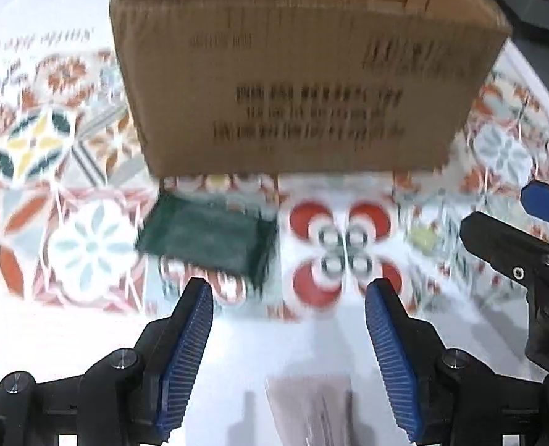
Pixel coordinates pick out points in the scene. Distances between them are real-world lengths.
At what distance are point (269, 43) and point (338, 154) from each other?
111 millimetres

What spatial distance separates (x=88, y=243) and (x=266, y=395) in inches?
6.40

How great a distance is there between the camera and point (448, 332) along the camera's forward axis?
0.238 metres

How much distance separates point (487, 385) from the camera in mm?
67

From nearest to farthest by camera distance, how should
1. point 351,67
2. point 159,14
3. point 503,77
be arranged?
point 159,14 < point 351,67 < point 503,77

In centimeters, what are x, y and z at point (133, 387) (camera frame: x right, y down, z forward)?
(-3.1, 3.7, 7.5)

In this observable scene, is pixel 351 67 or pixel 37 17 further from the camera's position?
pixel 37 17

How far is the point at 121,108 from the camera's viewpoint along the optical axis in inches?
12.67

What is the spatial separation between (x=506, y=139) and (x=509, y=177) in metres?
0.055

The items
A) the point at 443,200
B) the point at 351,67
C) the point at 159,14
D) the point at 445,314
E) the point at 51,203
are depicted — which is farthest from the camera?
the point at 443,200

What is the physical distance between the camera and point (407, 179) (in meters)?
0.300

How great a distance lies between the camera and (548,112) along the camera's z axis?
0.367m

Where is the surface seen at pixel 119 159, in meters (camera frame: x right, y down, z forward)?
(-0.128, -0.050, 0.293)

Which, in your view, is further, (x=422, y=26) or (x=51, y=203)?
(x=51, y=203)

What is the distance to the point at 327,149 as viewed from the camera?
0.265 metres

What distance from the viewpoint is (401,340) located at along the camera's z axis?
88mm

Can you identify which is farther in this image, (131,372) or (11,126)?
(11,126)

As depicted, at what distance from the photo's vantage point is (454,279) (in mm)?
258

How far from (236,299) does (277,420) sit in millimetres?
82

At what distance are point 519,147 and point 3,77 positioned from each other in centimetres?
59.0

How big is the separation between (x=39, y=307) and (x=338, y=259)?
0.216 m

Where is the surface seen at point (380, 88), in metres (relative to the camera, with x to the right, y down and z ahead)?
(0.063, -0.081, 0.212)

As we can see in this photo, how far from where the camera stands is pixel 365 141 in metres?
0.258
